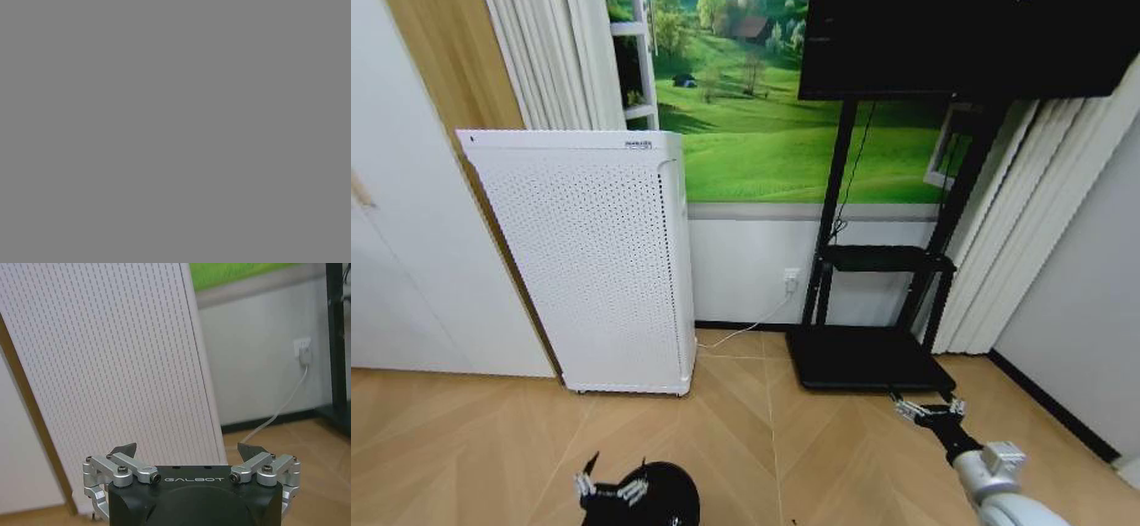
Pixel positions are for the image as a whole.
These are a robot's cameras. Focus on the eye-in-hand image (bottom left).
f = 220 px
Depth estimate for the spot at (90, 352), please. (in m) about 0.620 meters
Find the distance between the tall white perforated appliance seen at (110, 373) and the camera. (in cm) about 63.2 centimeters
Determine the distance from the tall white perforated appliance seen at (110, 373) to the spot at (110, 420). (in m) about 0.150 meters
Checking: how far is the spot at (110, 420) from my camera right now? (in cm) about 67.3 centimeters
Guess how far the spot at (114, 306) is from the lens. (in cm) about 58.3 centimeters
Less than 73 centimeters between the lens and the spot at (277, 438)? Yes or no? no
